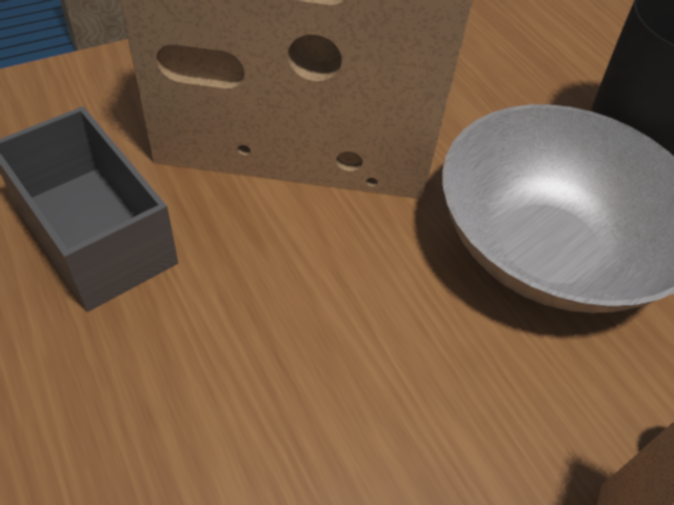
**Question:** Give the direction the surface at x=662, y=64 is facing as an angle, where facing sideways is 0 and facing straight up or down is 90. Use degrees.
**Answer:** Roughly 2 deg.

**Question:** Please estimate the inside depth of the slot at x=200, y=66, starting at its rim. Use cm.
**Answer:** Roughly 0.6 cm.

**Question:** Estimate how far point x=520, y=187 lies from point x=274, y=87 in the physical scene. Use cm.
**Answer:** Roughly 17.1 cm.

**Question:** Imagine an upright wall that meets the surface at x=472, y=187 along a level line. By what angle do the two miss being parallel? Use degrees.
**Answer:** Roughly 42 deg.

